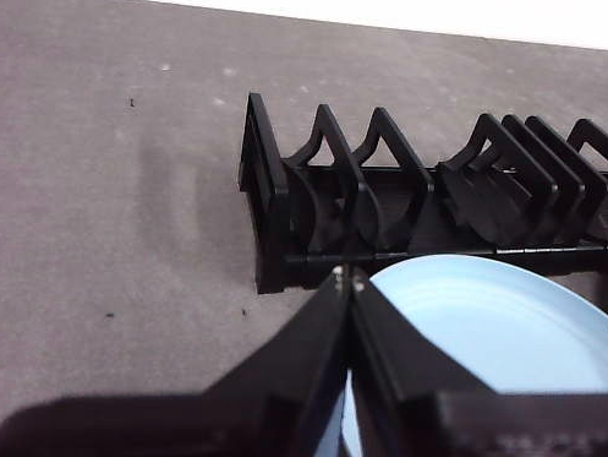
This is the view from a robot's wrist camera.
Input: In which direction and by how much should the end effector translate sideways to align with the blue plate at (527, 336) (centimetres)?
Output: Right: 11.6 cm.
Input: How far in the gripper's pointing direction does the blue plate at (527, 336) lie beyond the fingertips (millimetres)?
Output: 198 mm.
